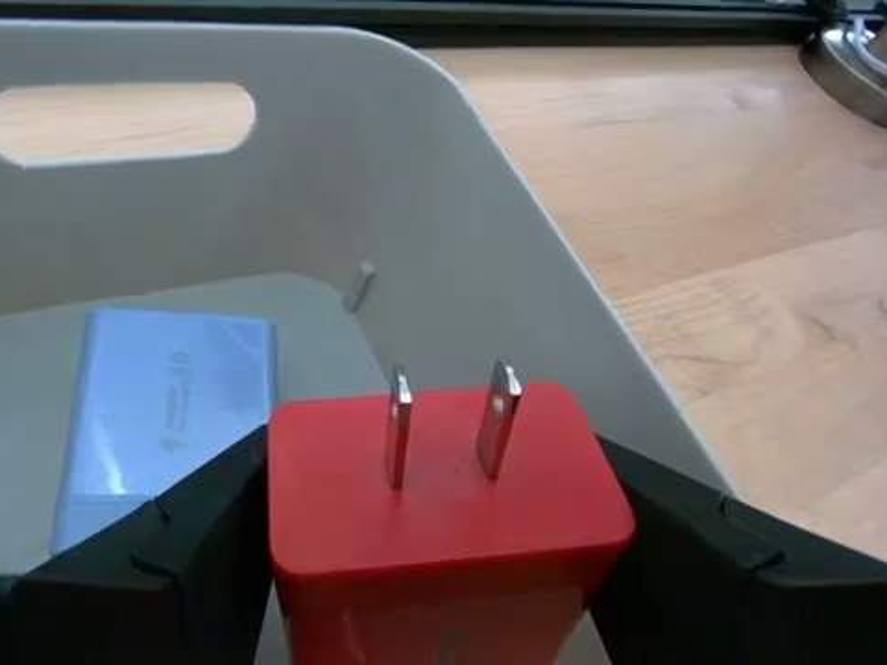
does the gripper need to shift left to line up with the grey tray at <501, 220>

Nope.

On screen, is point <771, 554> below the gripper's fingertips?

Yep.

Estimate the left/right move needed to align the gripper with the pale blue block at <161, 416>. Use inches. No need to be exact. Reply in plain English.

To be in line with the pale blue block at <161, 416>, the fingertips should slide 2 in to the left.

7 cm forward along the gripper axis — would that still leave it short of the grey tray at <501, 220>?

Nope.

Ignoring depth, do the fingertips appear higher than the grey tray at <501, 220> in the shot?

Nope.

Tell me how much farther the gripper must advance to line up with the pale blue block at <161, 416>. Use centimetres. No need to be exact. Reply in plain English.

Along the gripper's pointing direction, the pale blue block at <161, 416> lies ahead of the fingertips by 2 cm.

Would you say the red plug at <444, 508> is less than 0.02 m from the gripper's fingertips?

Nope.

